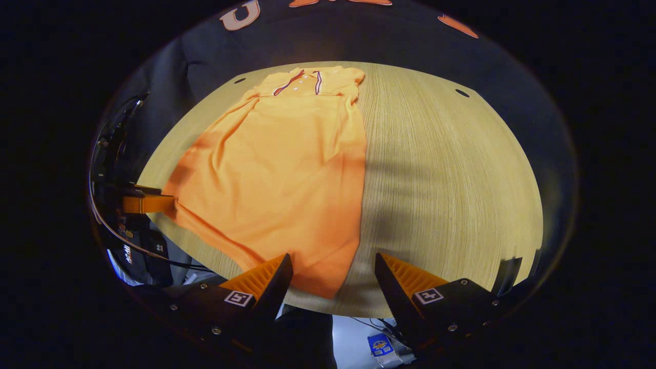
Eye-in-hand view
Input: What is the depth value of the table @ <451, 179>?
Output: 6.4 inches.
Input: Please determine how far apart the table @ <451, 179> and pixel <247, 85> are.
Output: 23.4 inches.
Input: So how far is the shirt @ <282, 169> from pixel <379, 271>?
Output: 6.0 inches.
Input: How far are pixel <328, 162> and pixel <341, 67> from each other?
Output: 16.1 inches.
